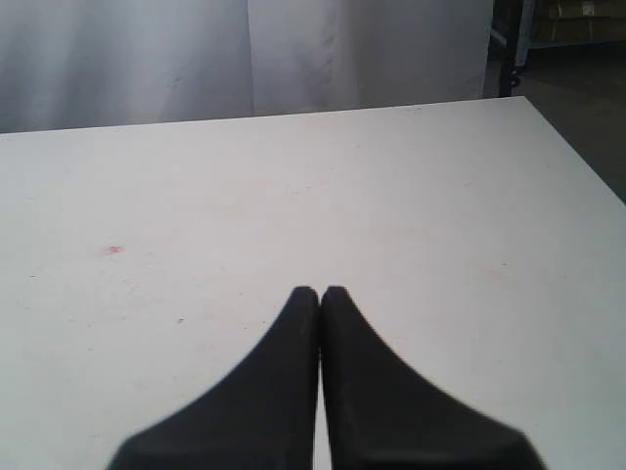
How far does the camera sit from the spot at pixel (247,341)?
34.7 cm
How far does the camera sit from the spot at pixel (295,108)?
79.6 cm
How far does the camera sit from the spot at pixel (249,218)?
47.1 cm
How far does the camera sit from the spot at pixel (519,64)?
258.8 cm
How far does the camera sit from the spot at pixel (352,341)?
8.8 cm
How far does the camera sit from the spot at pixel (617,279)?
36.7 cm
